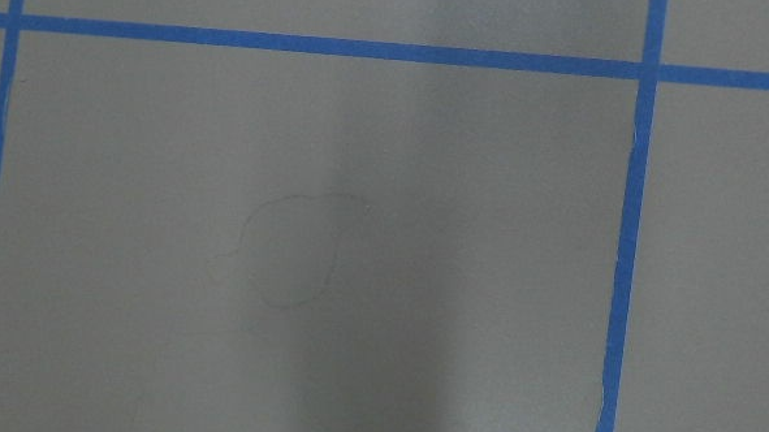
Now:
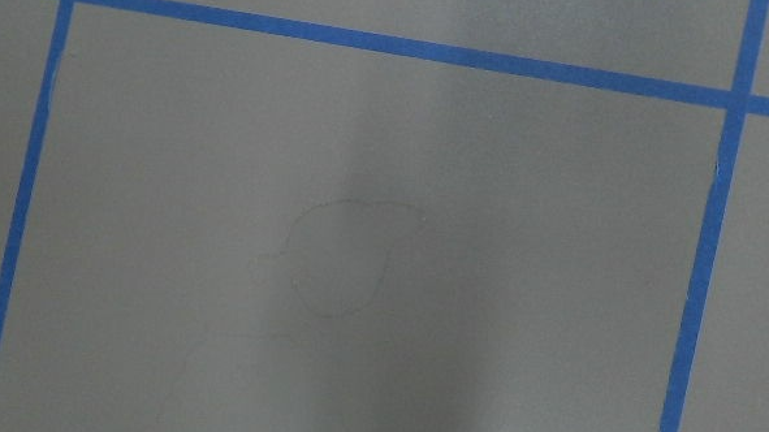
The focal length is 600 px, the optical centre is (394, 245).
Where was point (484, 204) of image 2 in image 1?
[423, 188]
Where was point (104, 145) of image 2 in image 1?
[60, 163]
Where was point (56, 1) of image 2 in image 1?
[2, 31]
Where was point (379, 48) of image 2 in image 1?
[312, 50]
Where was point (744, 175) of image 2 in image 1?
[660, 139]
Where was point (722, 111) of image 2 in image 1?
[635, 81]
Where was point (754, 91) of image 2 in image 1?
[662, 60]
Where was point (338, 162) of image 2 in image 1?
[283, 160]
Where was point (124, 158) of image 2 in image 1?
[80, 174]
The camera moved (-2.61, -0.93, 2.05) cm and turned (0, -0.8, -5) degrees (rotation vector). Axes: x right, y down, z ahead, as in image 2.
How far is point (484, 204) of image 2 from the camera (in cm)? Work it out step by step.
In image 1: (423, 188)
Lens distortion: small
Without the rotation = (423, 188) rotated by (0, 0.8, 5) degrees = (436, 191)
Disparity in x = 436 - 484 = -48 px
Pixels from centre = 436 - 394 = 42 px
Depth = (focal length * move right - pixels from centre * move ahead) / disparity = (600 * (-2.61) - 42 * 2.05) / (-48) = (-1566 - 86.1) / (-48) = -1652.1 / (-48) = 34.4 cm
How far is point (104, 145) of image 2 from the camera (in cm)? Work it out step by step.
In image 1: (60, 163)
Lens distortion: small
Without the rotation = (60, 163) rotated by (0, 0.8, 5) degrees = (79, 135)
Disparity in x = 79 - 104 = -25 px
Pixels from centre = 79 - 394 = -315 px
Depth = (focal length * move right - pixels from centre * move ahead) / disparity = (600 * (-2.61) - (-315) * 2.05) / (-25) = (-1566 - (-645.75)) / (-25) = -920.25 / (-25) = 36.8 cm
